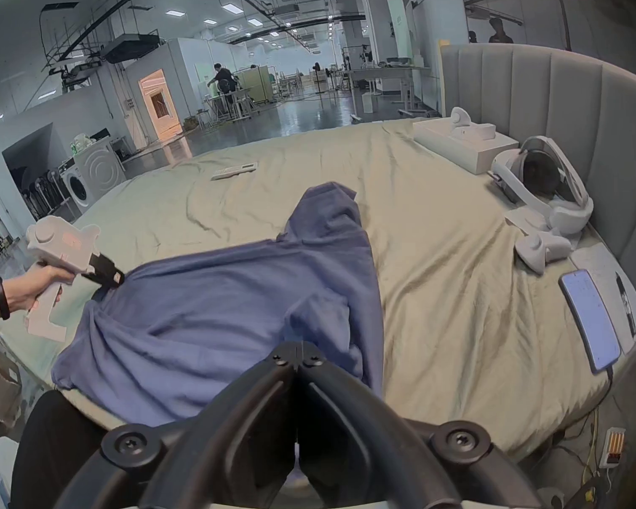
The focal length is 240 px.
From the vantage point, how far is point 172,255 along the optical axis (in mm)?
434

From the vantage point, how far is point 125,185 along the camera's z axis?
1050 millimetres

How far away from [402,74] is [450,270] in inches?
135.16

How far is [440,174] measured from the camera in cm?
52.2

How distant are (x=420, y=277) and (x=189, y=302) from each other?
1.130ft

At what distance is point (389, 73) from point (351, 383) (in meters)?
3.543

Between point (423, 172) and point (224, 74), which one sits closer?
point (423, 172)

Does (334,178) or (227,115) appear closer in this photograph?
(334,178)

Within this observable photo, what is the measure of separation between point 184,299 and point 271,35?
7.442 m

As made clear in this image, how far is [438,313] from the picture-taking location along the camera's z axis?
0.887 feet

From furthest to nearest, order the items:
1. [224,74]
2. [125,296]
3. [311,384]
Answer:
[224,74], [125,296], [311,384]

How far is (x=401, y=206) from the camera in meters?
0.447

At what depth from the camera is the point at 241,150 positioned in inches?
37.28

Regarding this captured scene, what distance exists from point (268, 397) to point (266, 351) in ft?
0.679

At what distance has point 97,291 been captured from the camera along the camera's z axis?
0.375m

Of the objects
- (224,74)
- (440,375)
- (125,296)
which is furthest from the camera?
(224,74)

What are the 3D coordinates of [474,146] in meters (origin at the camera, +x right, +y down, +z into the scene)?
(0.412, -0.268, 0.498)

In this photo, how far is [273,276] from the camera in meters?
0.347

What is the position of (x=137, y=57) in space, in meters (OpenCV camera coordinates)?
(-5.146, -5.779, 3.961)

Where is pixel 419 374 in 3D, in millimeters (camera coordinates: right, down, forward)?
(108, 126, 220)

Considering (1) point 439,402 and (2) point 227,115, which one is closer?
(1) point 439,402

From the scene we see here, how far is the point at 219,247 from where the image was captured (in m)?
0.430
